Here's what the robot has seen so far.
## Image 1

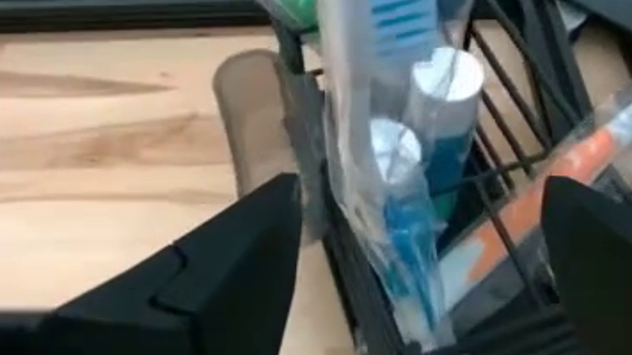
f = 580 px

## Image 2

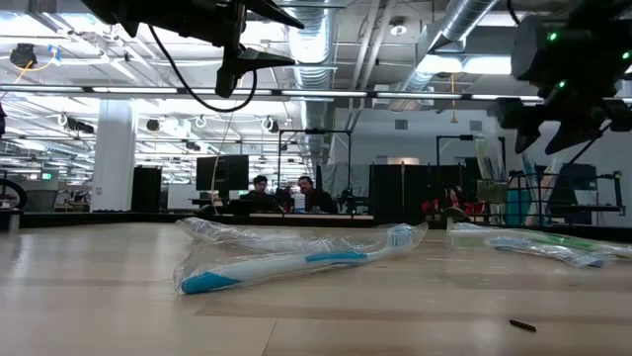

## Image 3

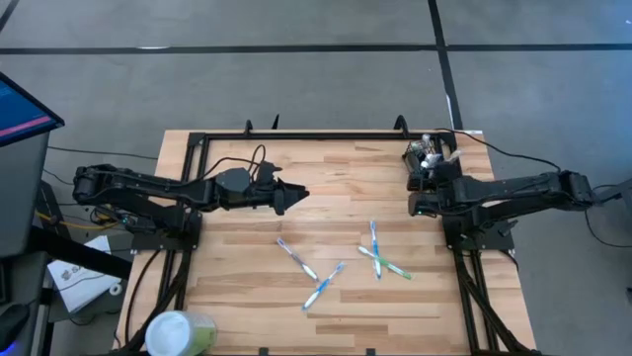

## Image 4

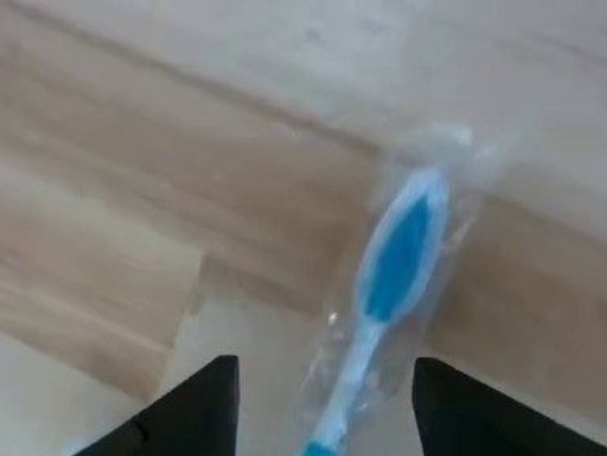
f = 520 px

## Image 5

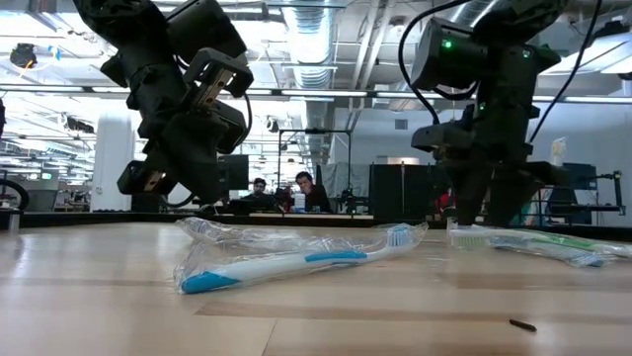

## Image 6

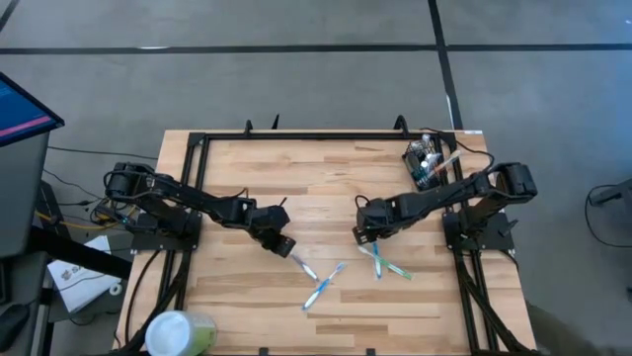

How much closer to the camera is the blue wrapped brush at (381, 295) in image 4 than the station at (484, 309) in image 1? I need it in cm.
6.2cm

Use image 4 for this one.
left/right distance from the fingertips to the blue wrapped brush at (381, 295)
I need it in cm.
right by 1.0cm

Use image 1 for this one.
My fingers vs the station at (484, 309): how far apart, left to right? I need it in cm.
right by 2.3cm

